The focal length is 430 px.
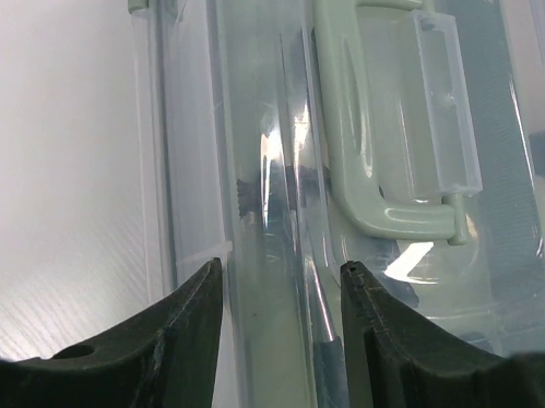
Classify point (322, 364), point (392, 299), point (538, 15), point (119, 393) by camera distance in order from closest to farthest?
point (119, 393) → point (392, 299) → point (322, 364) → point (538, 15)

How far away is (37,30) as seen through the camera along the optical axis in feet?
1.108

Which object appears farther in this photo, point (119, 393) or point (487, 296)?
point (487, 296)

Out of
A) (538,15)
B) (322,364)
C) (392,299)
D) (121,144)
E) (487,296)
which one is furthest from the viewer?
(121,144)

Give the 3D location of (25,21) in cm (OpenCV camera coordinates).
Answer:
(-18.4, -13.6, 33.7)

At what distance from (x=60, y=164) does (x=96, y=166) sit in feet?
0.079

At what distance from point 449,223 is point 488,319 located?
4.8 centimetres

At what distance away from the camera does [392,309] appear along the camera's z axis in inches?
3.77

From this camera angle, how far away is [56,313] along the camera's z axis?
11.96 inches

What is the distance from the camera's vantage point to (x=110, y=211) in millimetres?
328

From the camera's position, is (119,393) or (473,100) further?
(473,100)

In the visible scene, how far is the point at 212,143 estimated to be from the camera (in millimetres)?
165

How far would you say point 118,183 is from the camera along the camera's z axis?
0.334 m

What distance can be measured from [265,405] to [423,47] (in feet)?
0.509

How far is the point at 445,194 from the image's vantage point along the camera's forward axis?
0.169m

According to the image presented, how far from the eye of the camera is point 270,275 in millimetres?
147

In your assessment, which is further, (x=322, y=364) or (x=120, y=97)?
(x=120, y=97)

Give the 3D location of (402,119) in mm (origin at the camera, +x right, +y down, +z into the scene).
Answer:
(54, -35, 176)

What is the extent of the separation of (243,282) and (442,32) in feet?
0.454

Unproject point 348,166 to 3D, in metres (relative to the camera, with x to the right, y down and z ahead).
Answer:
(0.029, -0.014, 0.158)

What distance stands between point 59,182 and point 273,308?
239 millimetres

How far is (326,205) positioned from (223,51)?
70 millimetres

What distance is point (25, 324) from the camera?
0.297 metres
